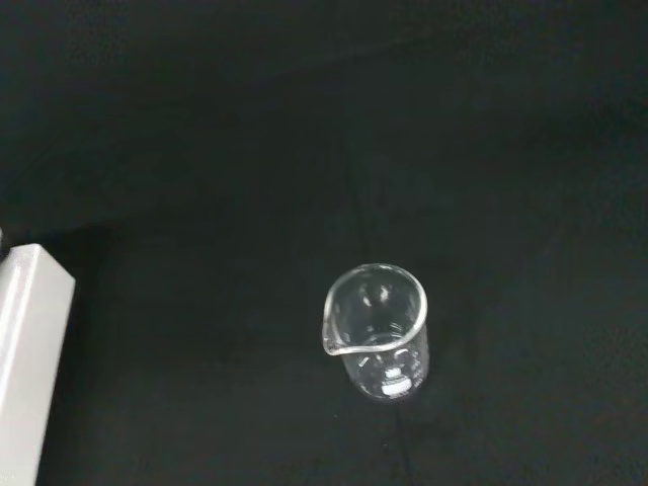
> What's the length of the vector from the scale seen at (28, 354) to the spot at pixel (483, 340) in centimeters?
28.8 centimetres
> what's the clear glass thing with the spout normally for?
holding, mixing and pouring liquids
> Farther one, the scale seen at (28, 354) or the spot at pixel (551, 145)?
the spot at pixel (551, 145)
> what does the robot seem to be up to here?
It seems to be approaching a small, empty glass beaker, maybe to pick it up.
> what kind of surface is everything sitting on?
a plain black surface, possibly cloth-covered
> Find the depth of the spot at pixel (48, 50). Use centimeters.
66.9 centimetres
